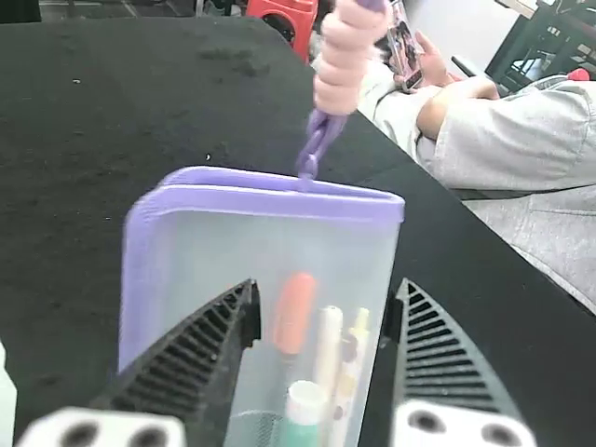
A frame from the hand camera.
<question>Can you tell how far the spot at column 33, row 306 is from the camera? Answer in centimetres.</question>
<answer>30.8 cm</answer>
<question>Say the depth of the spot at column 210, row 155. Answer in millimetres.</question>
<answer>459 mm</answer>
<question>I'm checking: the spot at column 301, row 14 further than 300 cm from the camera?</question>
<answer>no</answer>
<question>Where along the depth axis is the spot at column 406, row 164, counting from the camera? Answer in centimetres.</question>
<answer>53.3 cm</answer>
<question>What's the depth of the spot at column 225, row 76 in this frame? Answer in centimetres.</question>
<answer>56.9 cm</answer>
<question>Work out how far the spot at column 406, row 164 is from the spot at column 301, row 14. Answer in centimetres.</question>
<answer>115.5 cm</answer>
